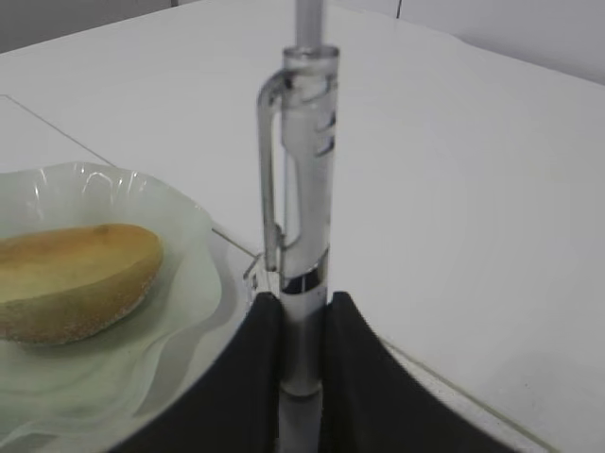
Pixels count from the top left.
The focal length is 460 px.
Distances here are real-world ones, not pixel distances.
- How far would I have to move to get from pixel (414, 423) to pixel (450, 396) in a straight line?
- About 249 millimetres.
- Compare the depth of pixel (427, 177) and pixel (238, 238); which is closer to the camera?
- Pixel (238, 238).
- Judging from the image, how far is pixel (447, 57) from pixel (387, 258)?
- About 458 millimetres.
